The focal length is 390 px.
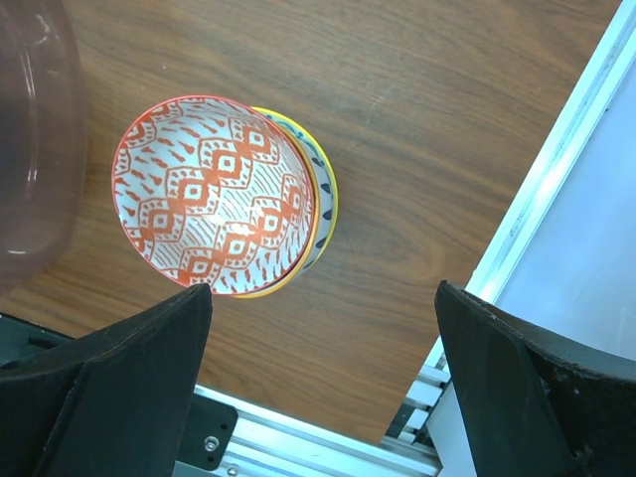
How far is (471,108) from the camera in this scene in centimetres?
29.5

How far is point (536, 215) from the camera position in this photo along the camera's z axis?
333 millimetres

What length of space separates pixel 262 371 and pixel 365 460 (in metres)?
0.138

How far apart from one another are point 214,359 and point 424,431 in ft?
0.739

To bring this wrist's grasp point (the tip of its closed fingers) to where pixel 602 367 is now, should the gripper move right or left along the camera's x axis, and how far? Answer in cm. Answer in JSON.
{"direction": "right", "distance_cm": 5.1}

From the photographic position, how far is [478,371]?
10.8cm

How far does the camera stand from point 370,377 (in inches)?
14.08

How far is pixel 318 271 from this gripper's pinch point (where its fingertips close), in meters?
0.181

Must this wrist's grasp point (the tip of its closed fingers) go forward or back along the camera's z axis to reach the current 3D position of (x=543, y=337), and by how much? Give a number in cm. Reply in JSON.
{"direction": "back", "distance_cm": 5.8}

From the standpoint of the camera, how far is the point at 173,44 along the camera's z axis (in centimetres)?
28.2

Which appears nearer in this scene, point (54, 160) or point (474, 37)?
point (474, 37)

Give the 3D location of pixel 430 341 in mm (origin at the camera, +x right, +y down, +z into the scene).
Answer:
(93, 86, 348)

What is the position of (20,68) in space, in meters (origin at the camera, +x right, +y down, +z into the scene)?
(-0.226, -0.131, 0.286)

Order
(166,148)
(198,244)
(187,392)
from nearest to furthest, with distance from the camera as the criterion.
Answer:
(187,392)
(166,148)
(198,244)

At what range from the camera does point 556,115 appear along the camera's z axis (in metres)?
0.296

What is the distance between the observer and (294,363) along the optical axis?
13.94 inches

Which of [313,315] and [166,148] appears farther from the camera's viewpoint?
[313,315]

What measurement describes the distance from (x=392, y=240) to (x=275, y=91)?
147mm

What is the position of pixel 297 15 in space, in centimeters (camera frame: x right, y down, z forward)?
(-2.0, -16.4, 27.7)

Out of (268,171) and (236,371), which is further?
(236,371)

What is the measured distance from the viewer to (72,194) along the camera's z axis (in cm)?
31.2

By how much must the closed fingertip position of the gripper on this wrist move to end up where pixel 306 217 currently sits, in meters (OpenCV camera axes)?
(-0.010, -0.034, 0.075)

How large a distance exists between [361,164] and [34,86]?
25.3 centimetres

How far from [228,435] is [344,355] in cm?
13.4

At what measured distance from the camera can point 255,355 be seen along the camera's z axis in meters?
0.352

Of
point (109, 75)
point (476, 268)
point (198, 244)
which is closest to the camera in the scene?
point (198, 244)

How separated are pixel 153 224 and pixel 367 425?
0.883 ft
